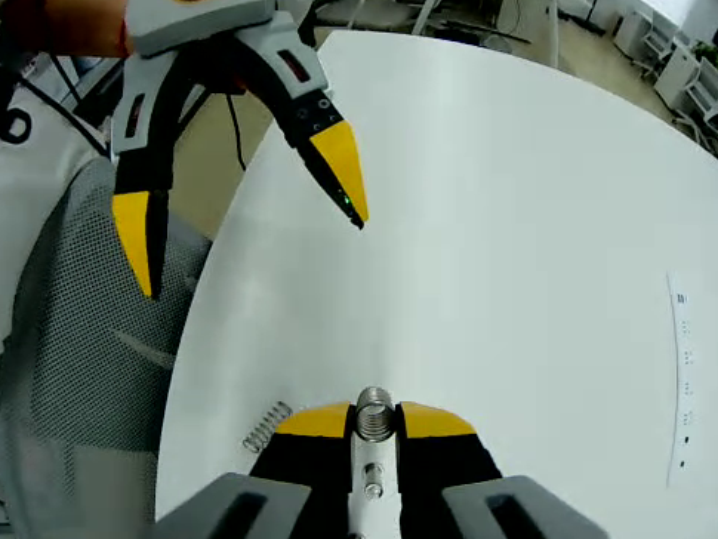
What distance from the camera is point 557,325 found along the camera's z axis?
0.26 meters

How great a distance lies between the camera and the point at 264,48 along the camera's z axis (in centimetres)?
12.5

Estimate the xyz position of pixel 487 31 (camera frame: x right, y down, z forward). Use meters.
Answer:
(1.070, -2.024, 1.912)

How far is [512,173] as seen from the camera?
0.33 metres

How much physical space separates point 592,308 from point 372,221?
25.5 centimetres

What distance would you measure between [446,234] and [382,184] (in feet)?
0.29

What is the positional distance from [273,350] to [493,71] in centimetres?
54.9

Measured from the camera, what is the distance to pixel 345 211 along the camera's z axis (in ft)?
0.47

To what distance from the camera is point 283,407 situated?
0.782ft

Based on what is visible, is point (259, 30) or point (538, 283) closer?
point (259, 30)

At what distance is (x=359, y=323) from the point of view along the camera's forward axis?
268mm

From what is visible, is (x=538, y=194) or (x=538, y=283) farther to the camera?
(x=538, y=194)

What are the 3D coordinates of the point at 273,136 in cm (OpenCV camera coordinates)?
(-11.3, -16.9, 36.6)

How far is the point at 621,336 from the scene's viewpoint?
245 millimetres

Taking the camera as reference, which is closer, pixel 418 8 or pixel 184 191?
pixel 184 191

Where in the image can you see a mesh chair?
(89, 381)

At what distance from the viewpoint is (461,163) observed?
0.34 metres

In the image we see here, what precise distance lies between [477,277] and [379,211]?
0.12m
